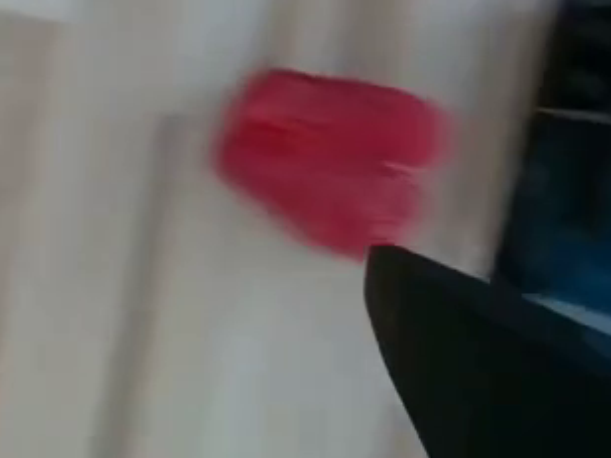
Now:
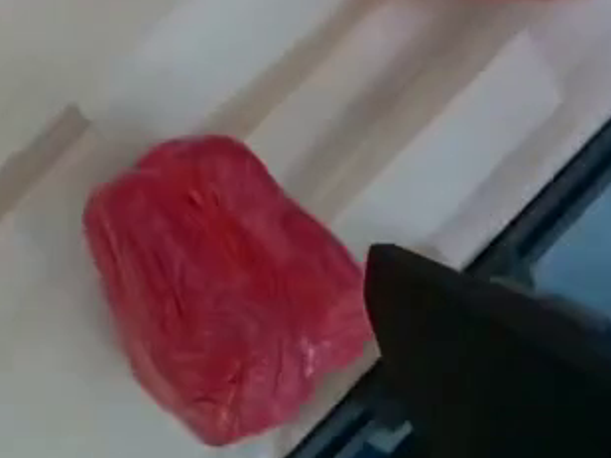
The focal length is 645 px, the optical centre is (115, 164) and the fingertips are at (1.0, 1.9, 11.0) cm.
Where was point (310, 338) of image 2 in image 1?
[411, 164]
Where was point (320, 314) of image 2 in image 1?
[406, 147]
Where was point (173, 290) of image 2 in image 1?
[293, 191]
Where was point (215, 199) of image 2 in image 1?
[289, 117]
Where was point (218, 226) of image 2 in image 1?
[301, 133]
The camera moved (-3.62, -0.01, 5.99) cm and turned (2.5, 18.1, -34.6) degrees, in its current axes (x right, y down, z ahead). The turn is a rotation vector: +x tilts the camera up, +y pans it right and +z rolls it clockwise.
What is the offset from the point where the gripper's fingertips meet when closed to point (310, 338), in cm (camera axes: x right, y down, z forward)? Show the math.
Match in image 1: (411, 164)
Lens distortion: small
With the camera's turn undone = (411, 164) rotated by (-2.5, -18.1, 34.6) degrees = (146, 288)
Shift in x = 146 - 310 = -164 px
Pixels from centre = 146 - 115 = 31 px
Depth = (focal length * move right - pixels from centre * move ahead) / shift = (645 * (-3.62) - 31 * 5.99) / (-164) = (-2334.9 - 185.69) / (-164) = -2520.59 / (-164) = 15.4 cm
Right of the camera = (x - centre x) * depth / focal length = (310 - 115) * 15.4 / 645 = 4.7 cm
Down from the camera = (y - centre y) * depth / focal length = (338 - 164) * 15.4 / 645 = 4.2 cm
From the fingertips = (right, down, depth) - fingertips = (4.7, 4.2, 15.4) - (1.0, 1.9, 11.0) = (3.7, 2.3, 4.4) cm
Would the fingertips close on that exact spot? no
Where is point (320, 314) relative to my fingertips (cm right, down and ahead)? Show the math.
Match in image 1: (406, 147)
Lens distortion: small
With the camera's turn undone = (406, 147) rotated by (-2.5, -18.1, 34.6) degrees = (151, 272)
Shift in x = 151 - 320 = -169 px
Pixels from centre = 151 - 115 = 36 px
Depth = (focal length * move right - pixels from centre * move ahead) / shift = (645 * (-3.62) - 36 * 5.99) / (-169) = (-2334.9 - 215.64) / (-169) = -2550.54 / (-169) = 15.1 cm
Right of the camera = (x - centre x) * depth / focal length = (320 - 115) * 15.1 / 645 = 4.8 cm
Down from the camera = (y - centre y) * depth / focal length = (314 - 164) * 15.1 / 645 = 3.5 cm
From the fingertips = (right, down, depth) - fingertips = (4.8, 3.5, 15.1) - (1.0, 1.9, 11.0) = (3.8, 1.6, 4.1) cm
Would the fingertips close on that exact spot? no
